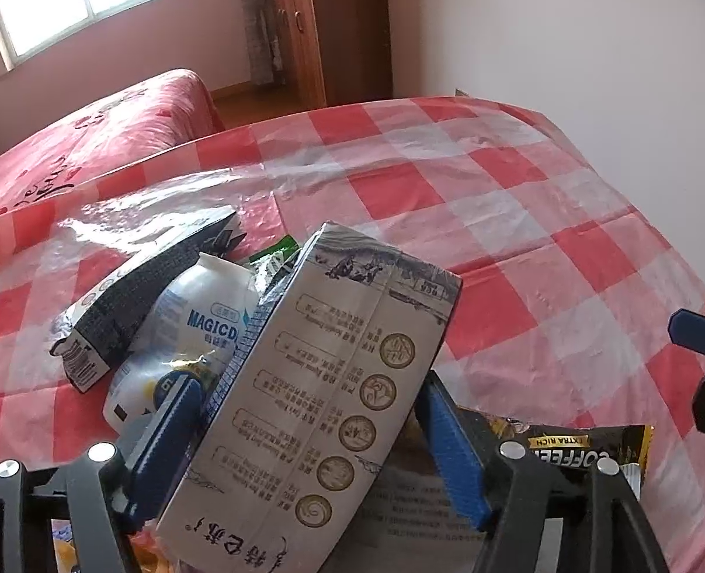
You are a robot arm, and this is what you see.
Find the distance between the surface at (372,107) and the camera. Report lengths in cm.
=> Estimated at 33.5 cm.
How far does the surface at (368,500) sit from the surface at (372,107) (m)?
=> The distance is about 0.341 m.
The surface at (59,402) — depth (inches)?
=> It's roughly 6.0 in from the lens.
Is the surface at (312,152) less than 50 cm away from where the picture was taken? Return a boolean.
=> True
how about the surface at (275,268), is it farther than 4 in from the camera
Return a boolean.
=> True
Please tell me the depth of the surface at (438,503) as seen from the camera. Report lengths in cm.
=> It's roughly 11.3 cm from the lens.
